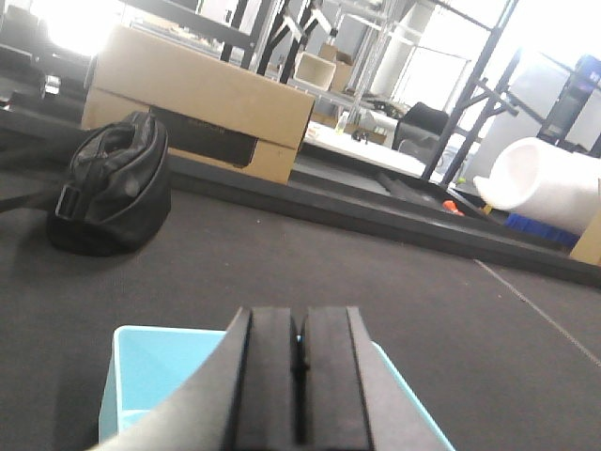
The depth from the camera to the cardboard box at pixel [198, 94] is 98.2 cm.
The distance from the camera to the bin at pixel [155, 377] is 48.5 cm.
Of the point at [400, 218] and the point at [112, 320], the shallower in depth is the point at [112, 320].
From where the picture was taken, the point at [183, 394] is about 8.6 cm away.
